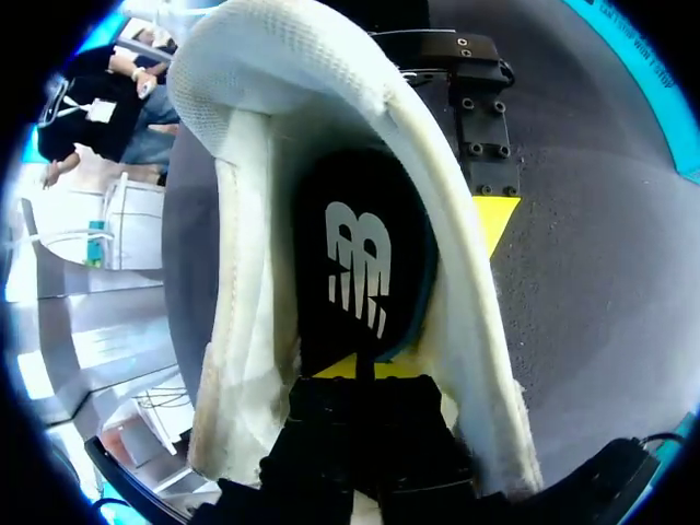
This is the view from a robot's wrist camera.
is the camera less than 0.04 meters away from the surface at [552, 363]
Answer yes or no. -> no
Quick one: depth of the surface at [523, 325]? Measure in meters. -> 0.11 meters
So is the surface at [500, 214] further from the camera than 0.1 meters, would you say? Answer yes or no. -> no
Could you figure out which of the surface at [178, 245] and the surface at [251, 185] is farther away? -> the surface at [178, 245]
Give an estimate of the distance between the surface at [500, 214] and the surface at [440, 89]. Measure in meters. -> 0.11 meters
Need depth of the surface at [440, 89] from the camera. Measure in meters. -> 0.11 meters
